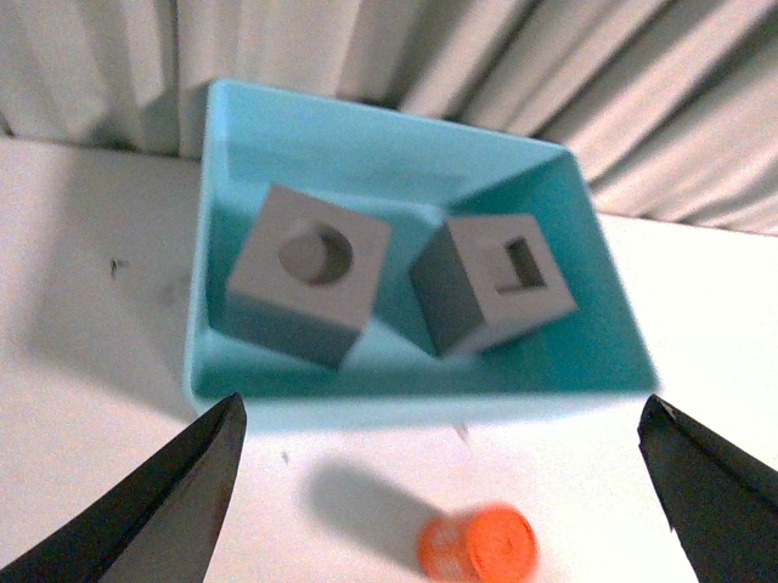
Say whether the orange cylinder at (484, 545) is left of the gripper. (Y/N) N
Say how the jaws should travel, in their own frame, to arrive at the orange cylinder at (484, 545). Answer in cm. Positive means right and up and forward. 4.6, -19.0, 9.0
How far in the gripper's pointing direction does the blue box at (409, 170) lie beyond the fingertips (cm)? 36.6
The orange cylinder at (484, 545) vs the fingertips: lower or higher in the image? lower
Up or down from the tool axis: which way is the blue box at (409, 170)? down
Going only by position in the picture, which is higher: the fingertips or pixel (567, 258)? pixel (567, 258)
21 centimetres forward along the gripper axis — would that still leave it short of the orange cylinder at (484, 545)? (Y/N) N
